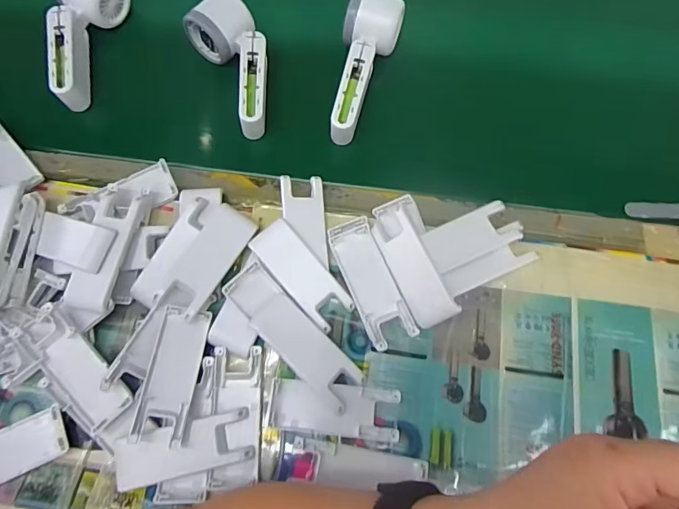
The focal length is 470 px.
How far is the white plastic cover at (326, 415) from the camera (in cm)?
38.3
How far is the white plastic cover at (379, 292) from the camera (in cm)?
41.5
